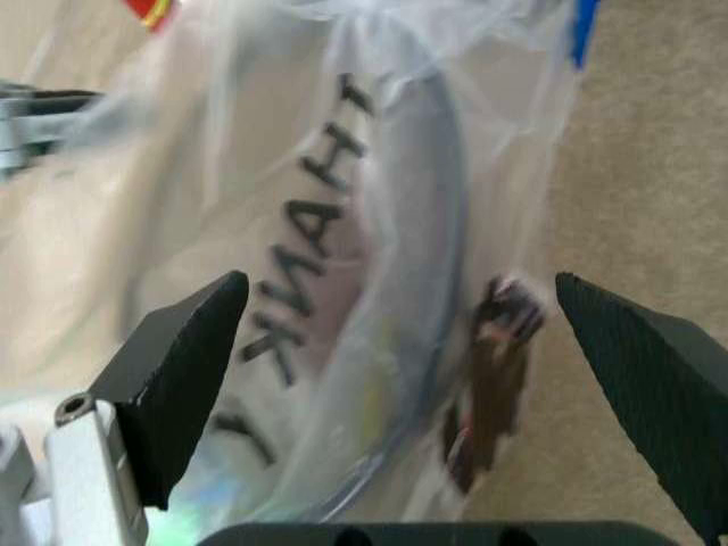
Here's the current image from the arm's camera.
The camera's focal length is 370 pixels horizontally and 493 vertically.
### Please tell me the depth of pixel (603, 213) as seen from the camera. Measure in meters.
0.361 meters.

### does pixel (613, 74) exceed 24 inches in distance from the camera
No

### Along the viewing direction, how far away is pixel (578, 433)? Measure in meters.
I'd say 0.316 meters.

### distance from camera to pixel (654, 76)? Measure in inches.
14.5 inches, roughly.

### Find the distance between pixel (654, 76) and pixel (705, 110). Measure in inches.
Best guess: 2.1 inches.

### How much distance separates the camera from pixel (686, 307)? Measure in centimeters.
It's 30.9 centimeters away.

